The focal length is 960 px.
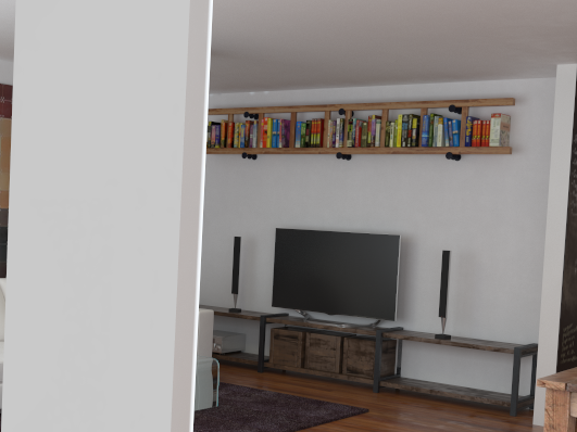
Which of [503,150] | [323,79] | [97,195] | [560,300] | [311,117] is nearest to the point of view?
[97,195]

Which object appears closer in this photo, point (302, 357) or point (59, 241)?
point (59, 241)

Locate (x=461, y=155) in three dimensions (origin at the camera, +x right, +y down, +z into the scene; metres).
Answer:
(1.37, -0.47, 7.77)

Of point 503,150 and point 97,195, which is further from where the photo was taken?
point 503,150

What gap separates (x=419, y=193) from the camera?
26.1 ft

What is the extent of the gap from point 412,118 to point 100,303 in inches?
202

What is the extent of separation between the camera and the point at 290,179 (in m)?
8.69

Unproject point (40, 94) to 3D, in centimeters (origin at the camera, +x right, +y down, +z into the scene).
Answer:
(-84, -41, 324)

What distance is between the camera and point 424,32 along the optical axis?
230 inches

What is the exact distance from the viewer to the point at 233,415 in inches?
253

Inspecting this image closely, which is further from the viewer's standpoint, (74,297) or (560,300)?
(560,300)

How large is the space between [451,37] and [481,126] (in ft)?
5.47

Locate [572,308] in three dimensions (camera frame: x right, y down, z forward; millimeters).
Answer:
(2002, 661, 6913)

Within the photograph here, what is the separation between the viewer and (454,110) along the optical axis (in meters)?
7.65

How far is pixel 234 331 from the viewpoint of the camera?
9006mm

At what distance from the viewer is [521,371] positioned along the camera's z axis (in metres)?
7.43

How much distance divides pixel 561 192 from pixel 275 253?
2.70 metres

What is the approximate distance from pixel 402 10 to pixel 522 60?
171 centimetres

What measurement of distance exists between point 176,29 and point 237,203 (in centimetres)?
614

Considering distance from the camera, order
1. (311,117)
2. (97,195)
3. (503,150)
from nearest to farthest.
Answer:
(97,195), (503,150), (311,117)

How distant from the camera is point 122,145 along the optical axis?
9.89 ft

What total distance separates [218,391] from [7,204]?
229 centimetres

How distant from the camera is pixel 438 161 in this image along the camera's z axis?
788 cm
